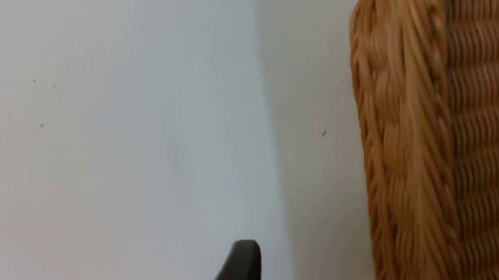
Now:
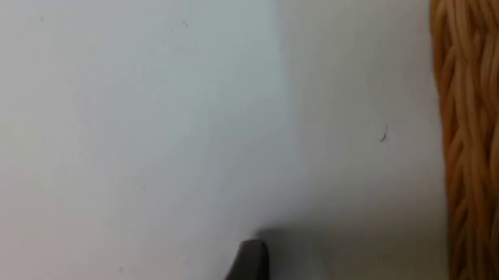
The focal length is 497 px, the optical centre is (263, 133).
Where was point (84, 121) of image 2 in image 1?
[159, 100]
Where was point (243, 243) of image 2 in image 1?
on the gripper
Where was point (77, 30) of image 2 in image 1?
[159, 51]
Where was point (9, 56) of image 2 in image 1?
[125, 62]
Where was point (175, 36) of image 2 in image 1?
[209, 57]
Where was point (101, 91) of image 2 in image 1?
[169, 84]
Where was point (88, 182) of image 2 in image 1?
[160, 134]
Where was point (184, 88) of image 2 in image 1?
[213, 86]
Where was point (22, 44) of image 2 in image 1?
[132, 56]
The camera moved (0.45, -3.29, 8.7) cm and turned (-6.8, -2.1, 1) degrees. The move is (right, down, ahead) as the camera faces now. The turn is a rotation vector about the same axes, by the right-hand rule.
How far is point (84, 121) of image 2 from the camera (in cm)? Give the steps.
In image 1: (159, 100)
Lens distortion: small
With the camera's turn undone = (159, 100) rotated by (6.8, 2.1, -1) degrees = (175, 42)
Disparity in x = 175 - 84 = 91 px
Pixels from centre = 175 - 263 = -88 px
Depth = (focal length × move right - pixels from centre × move ahead) / disparity = (497 × 0.45 - (-88) × 8.7) / 91 = (223.65 - (-765.6)) / 91 = 989.25 / 91 = 10.9 cm
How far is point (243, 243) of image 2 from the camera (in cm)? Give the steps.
In image 1: it moves with the camera, so can't triangulate
Depth ≈ 11.5 cm
